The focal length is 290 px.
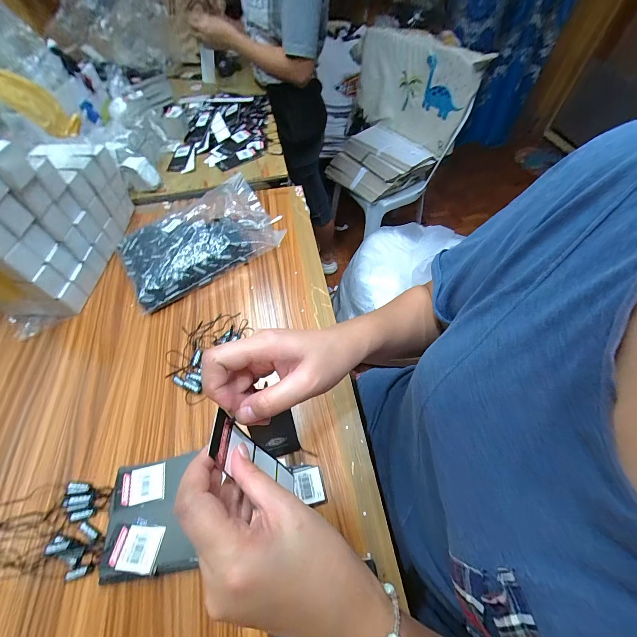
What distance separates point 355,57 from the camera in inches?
52.33

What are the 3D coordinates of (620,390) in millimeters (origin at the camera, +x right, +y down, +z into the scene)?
(154, 37, 148)

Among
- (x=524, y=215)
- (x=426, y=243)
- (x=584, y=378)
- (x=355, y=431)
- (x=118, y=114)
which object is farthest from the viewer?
(x=426, y=243)

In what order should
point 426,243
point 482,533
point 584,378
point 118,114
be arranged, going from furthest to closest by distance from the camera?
point 426,243
point 118,114
point 482,533
point 584,378

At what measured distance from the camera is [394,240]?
108.3 cm

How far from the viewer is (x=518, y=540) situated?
6.88 inches

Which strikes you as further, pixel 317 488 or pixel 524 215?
pixel 317 488

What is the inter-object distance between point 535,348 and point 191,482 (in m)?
0.223

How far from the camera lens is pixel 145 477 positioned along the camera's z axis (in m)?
0.331

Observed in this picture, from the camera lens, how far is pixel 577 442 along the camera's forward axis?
0.523 ft

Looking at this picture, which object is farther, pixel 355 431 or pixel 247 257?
pixel 247 257

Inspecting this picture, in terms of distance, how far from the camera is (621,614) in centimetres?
13.1

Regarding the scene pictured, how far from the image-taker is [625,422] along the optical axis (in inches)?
5.69

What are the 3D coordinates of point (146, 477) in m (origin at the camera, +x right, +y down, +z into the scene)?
(-0.196, 0.181, 0.331)

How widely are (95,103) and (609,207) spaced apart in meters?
1.068

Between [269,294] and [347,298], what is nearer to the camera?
[269,294]

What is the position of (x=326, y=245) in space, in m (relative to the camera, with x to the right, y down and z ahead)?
(0.047, -0.449, 1.780)

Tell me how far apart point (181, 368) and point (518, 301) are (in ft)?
1.360

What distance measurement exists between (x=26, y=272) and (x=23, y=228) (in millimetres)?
59

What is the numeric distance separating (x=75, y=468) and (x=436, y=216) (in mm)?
2237

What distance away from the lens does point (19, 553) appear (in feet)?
1.025

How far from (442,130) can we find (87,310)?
4.733ft

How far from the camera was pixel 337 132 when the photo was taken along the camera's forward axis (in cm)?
155.6
